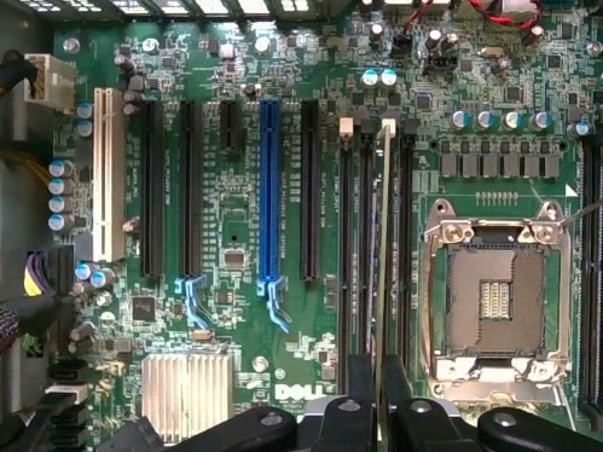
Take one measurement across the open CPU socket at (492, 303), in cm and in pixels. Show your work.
Physical size ≈ 7.8 cm
Endpoints: (419, 303), (569, 305)
Size in pixels = √((569 − 419)² + (305 − 303)²) = 150 px
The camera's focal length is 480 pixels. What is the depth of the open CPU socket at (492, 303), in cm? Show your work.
Distance = focal length × physical size ÷ size in pixels = 480 × 7.8 ÷ 150 = 25.0 cm
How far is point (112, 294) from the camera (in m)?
0.25
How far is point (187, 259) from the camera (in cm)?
24.2
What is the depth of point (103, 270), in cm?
24.4
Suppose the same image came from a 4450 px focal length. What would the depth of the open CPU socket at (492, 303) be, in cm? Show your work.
Distance = focal length × physical size ÷ size in pixels = 4450 × 7.8 ÷ 150 = 231.4 cm
